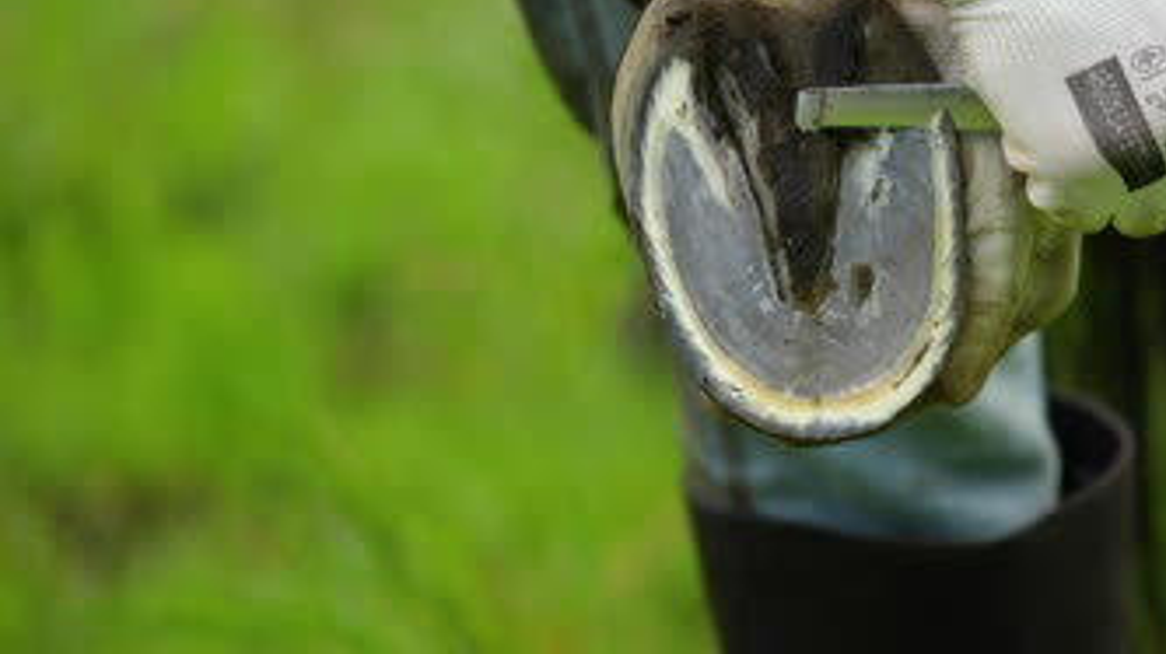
Input: Compute the depth difference, the spot at (x=1017, y=512) minus the spot at (x=950, y=327).
Output: The spot at (x=1017, y=512) is farther by 0.23 metres.
Input: What's the camera depth reading for the spot at (x=936, y=26)?
Output: Its depth is about 1.29 metres.
Input: If I'm looking through this camera, how far away is the metal blade?
Output: Somewhere near 1.26 metres.
Input: Would you say the spot at (x=1132, y=113) sits under 0.77 metres away from the camera?
Output: no
Input: Could you tell me how far apart the spot at (x=1132, y=113) and the metal blade at (x=891, y=106) really are?
Output: Straight line: 0.09 metres.
